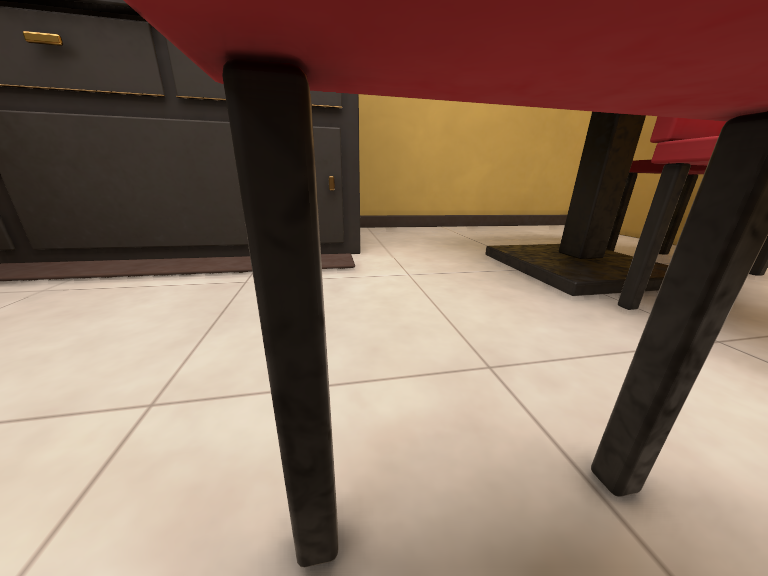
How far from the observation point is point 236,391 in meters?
0.494

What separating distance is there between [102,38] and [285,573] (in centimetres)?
157.1

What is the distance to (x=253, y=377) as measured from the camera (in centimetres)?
52.9

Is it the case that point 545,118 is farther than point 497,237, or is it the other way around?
point 545,118

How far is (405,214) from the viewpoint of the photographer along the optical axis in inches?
88.25

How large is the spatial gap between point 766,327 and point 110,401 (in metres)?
1.494

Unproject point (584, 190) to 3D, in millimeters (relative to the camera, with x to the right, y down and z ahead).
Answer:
(785, -382, 1113)

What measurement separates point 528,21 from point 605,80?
0.296 ft

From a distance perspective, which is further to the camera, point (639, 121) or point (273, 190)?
point (639, 121)

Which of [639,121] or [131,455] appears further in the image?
[639,121]

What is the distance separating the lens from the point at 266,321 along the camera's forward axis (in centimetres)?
17.5

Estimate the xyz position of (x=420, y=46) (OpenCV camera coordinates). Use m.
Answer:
(0.015, -0.101, 0.118)

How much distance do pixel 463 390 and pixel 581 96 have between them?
0.445m

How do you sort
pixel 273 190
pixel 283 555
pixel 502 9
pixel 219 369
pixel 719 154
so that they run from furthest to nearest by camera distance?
pixel 219 369
pixel 283 555
pixel 719 154
pixel 273 190
pixel 502 9

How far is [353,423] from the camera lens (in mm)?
433

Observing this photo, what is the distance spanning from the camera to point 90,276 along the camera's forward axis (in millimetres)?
1000

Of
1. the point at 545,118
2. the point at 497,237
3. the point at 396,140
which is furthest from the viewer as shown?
the point at 545,118

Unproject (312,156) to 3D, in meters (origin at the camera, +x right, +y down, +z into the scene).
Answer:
(-0.039, -0.071, 0.153)

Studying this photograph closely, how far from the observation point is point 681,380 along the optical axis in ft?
0.904

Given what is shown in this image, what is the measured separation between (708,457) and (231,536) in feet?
2.004

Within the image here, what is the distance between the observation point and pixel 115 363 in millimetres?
561

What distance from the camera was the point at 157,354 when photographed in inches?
23.29

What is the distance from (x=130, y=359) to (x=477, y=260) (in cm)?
125.5
